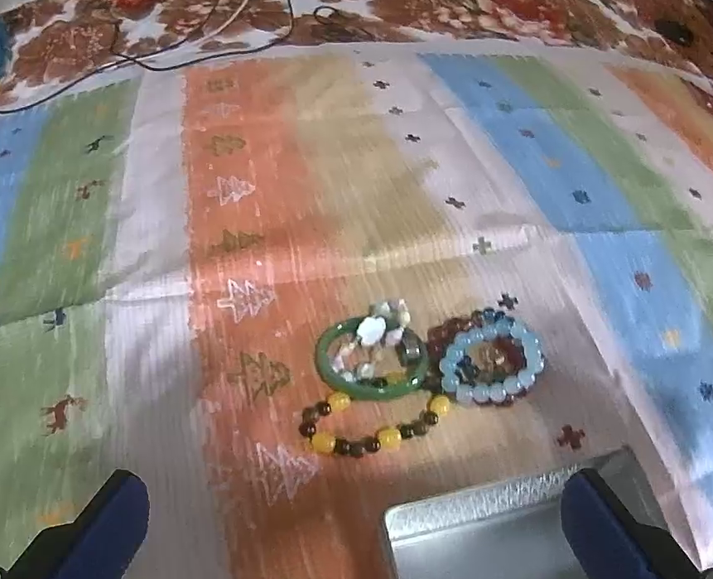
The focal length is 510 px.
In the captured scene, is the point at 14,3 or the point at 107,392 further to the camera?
the point at 14,3

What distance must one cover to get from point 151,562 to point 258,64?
1.925 feet

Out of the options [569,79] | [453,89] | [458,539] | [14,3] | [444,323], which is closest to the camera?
[458,539]

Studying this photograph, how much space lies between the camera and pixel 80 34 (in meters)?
0.672

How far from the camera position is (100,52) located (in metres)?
0.647

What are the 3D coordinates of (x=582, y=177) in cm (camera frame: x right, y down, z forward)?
(24.1, -12.3, 50.0)

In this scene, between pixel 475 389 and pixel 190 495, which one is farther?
pixel 475 389

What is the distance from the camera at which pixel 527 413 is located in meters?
0.320

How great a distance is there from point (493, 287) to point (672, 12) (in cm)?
100.3

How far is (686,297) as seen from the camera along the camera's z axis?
0.398 metres

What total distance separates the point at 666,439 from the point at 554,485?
12.4 centimetres

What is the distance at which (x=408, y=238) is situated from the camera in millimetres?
413

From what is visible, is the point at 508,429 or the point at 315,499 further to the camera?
the point at 508,429

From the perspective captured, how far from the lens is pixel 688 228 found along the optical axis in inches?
18.33

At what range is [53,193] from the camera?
1.438ft

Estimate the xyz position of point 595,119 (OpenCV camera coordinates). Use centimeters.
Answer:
(31.5, -23.1, 59.8)

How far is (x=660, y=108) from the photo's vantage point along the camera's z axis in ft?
2.178

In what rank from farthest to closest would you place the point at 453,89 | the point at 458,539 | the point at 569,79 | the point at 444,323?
the point at 569,79 > the point at 453,89 > the point at 444,323 > the point at 458,539

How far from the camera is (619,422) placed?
12.19 inches

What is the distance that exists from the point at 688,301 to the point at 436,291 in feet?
0.802

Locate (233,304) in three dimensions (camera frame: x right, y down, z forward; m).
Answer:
(-0.089, 0.010, 0.361)

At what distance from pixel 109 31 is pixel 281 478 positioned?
0.759 meters

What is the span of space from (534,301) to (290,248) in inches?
7.73
